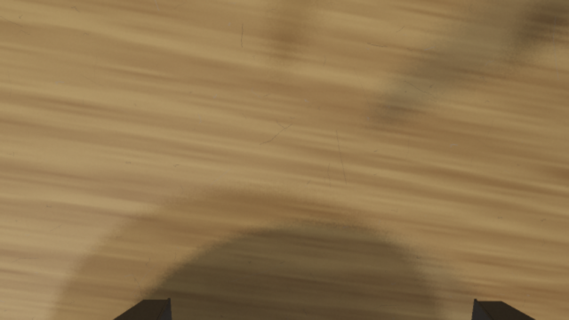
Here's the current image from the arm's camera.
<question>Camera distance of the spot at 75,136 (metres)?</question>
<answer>0.162 m.</answer>
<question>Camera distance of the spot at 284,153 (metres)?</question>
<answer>0.167 m.</answer>
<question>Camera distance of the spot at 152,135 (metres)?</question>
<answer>0.163 m.</answer>
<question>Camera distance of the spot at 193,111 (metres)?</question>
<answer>0.161 m.</answer>
